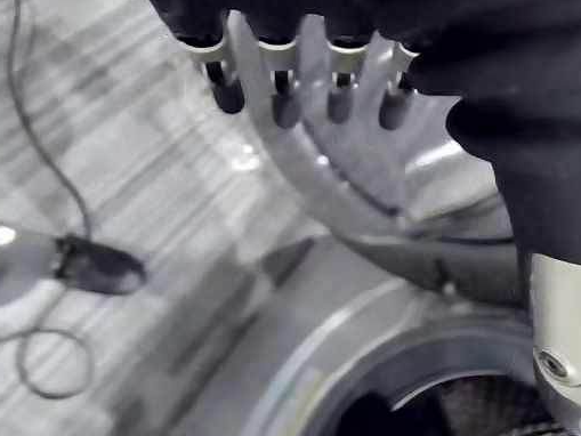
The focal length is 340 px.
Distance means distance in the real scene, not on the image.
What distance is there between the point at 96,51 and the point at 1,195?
25.7 cm

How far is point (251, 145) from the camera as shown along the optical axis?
2.174 ft

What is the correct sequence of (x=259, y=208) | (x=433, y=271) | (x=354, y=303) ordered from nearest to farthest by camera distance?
(x=433, y=271)
(x=354, y=303)
(x=259, y=208)

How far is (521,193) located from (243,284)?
0.595 m

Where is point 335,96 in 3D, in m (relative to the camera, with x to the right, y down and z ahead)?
(0.019, -0.053, 0.148)

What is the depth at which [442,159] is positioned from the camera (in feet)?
0.969

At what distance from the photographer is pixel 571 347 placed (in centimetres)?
7.5

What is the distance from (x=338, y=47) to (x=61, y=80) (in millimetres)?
572

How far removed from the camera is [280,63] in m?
0.137

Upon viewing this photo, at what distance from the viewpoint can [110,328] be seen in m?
0.534

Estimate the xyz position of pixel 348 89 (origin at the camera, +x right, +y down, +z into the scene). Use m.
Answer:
(0.024, -0.053, 0.140)

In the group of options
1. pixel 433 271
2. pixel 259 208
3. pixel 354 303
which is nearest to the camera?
pixel 433 271

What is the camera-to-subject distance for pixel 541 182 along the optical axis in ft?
0.199

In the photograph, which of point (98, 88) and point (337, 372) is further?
point (98, 88)

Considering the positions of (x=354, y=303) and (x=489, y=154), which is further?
(x=354, y=303)

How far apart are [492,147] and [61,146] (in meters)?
0.605

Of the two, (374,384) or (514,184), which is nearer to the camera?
(514,184)

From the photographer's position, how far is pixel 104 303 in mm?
533

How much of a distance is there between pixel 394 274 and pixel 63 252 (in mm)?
468

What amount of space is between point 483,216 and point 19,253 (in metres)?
0.573

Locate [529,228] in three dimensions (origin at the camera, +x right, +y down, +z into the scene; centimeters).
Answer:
(5.1, 0.2, 7.1)

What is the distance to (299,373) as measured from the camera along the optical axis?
1.501 ft

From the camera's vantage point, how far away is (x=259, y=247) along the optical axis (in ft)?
2.142
